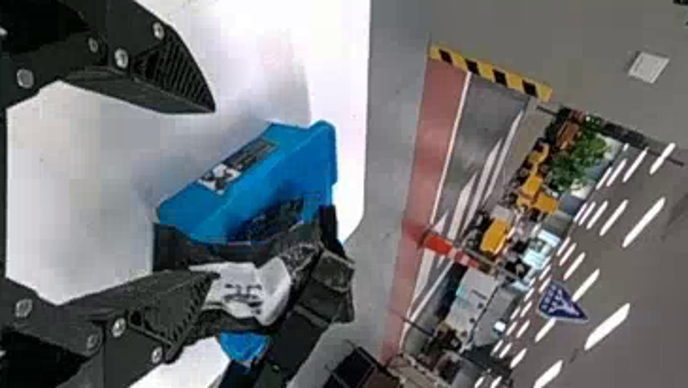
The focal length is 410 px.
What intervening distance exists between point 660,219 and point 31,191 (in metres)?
6.995

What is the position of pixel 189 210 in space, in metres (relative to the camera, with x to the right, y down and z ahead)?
(-0.151, 0.016, 0.399)

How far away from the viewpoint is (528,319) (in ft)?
26.941

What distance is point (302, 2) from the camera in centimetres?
45.4

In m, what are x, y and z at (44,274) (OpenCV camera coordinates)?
(-0.258, 0.069, 0.352)

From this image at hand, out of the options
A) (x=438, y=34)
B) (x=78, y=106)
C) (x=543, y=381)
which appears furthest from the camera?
(x=543, y=381)

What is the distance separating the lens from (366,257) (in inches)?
145.93

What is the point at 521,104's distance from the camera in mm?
6189

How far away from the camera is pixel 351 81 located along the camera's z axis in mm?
613

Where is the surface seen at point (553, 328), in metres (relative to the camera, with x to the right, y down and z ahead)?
(3.637, 2.348, 7.010)

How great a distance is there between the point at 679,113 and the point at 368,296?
3.093 m

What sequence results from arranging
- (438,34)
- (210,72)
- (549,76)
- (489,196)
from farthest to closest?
(489,196) → (438,34) → (549,76) → (210,72)

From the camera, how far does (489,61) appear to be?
2446mm

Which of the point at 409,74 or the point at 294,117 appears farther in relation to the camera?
the point at 409,74

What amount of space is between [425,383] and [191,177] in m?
7.304

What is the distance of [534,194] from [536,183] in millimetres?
278

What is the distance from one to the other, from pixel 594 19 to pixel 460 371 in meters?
7.345

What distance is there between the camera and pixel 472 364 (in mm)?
7726

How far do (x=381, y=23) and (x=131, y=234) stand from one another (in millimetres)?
1929

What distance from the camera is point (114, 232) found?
15.43 inches

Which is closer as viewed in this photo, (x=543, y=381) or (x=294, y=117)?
(x=294, y=117)

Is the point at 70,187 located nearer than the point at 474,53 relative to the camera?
Yes

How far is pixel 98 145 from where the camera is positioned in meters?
0.341
